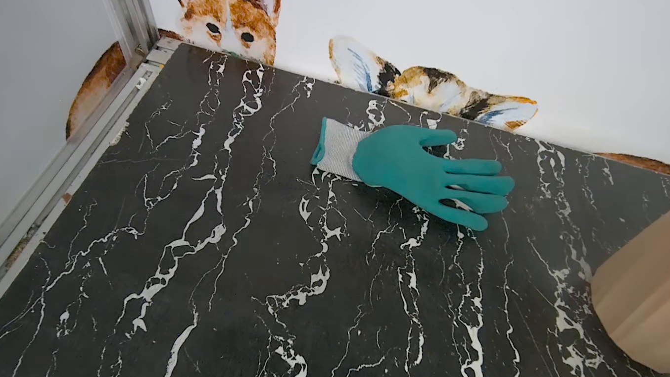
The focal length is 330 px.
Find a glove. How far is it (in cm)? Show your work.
Pixel: (385, 157)
Edges: (322, 124), (506, 199)
Size in the image = √((506 - 322)² + (199 - 124)²) = 199 px
Real size ≈ 21.7 cm
Distance = focal length × real size / size in the image = 330 × 21.7 / 199 = 36.0 cm
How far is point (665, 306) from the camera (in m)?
0.262
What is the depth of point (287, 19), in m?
0.429
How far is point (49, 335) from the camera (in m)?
0.255
